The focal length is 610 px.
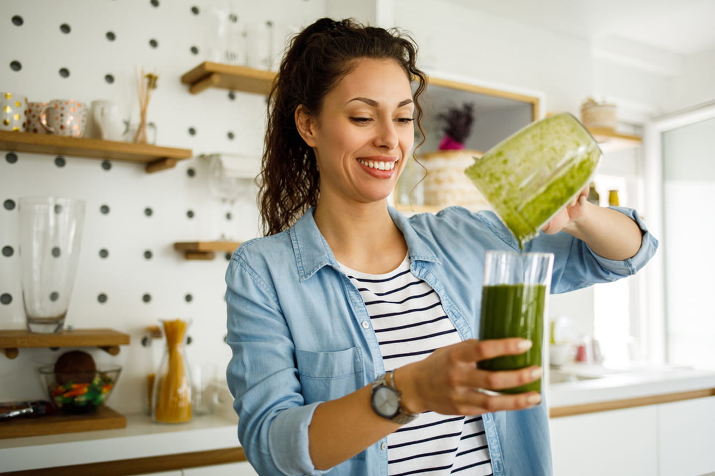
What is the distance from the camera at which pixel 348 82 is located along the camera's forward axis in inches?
45.0

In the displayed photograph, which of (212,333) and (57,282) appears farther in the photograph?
(212,333)

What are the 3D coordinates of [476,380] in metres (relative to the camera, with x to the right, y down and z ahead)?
(0.13, 0.16, 0.68)

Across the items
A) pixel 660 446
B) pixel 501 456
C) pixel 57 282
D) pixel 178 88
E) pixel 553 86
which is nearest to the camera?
pixel 501 456

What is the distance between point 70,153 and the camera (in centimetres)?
193

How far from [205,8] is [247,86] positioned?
1.12ft

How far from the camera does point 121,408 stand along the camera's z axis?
2.03 metres

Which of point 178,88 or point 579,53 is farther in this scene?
point 579,53

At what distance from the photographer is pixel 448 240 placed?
1.23 meters

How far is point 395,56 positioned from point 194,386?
4.29ft

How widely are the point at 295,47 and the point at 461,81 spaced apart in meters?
1.23

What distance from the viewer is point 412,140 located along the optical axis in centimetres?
115

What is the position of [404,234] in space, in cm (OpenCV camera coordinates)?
(9, -1, 120)

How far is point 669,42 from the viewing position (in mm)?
3662

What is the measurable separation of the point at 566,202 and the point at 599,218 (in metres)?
0.32

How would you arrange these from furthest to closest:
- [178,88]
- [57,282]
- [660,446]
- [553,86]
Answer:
[553,86] > [660,446] > [178,88] > [57,282]

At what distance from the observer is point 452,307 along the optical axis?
1.13 meters

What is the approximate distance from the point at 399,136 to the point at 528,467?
639 millimetres

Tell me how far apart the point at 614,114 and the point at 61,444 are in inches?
110

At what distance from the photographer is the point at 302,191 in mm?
1377

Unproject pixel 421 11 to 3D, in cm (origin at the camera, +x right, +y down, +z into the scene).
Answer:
(30, -106, 288)

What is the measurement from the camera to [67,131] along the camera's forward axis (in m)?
1.83

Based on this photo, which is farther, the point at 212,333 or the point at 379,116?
the point at 212,333
